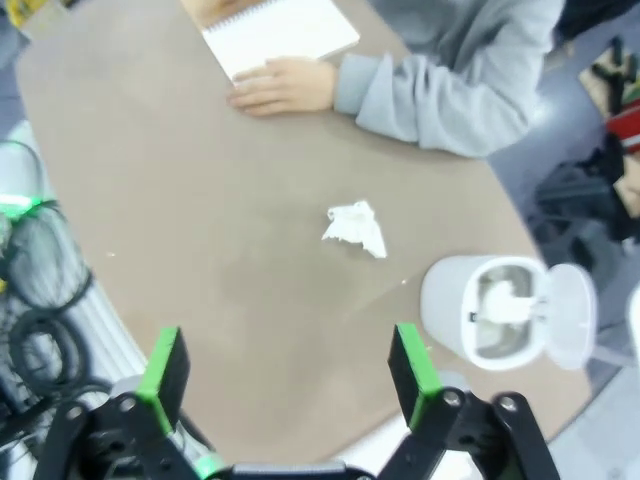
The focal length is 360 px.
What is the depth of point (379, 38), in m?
0.51
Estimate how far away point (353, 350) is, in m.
0.50
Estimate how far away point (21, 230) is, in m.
0.57
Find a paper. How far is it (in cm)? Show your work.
Pixel: (354, 225)
Edges: (328, 215), (381, 233)
Size in pixels = √((381 - 328)² + (233 - 215)²) = 56 px
True size ≈ 7.8 cm
Depth = focal length · true size / size in pixels = 360 · 7.8 / 56 = 50.1 cm
